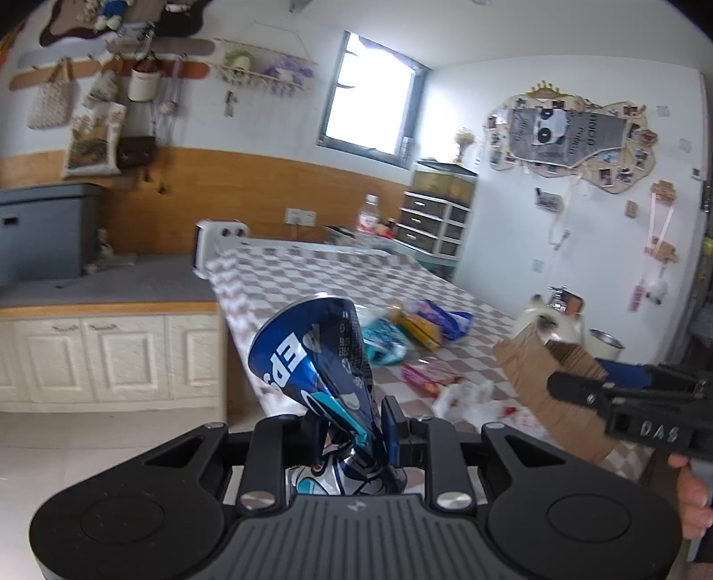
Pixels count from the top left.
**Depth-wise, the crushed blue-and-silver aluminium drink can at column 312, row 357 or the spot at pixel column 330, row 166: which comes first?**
crushed blue-and-silver aluminium drink can at column 312, row 357

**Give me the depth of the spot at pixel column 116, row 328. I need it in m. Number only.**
0.979

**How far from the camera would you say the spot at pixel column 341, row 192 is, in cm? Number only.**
179.9

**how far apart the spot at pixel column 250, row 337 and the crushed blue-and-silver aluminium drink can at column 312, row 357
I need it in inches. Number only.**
14.7

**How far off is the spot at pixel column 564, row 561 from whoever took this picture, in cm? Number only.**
3.7

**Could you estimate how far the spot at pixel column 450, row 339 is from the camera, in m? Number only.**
0.588

